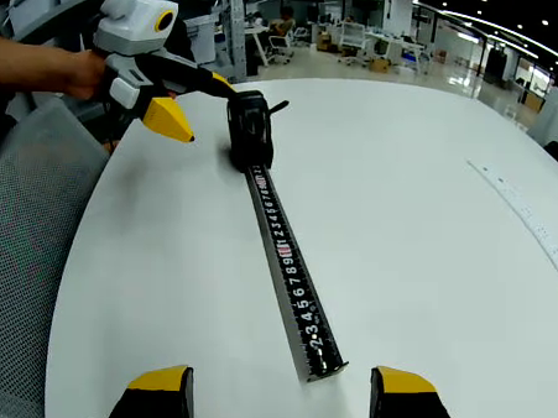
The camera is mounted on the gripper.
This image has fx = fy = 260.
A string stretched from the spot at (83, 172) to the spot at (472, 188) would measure 56.7 cm.
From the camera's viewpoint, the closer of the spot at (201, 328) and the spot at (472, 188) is the spot at (201, 328).
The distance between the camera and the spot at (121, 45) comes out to 18.5 cm.
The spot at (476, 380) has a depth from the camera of 12.3 cm.
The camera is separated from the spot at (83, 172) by 31.7 cm.
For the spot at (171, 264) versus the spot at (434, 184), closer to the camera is the spot at (171, 264).
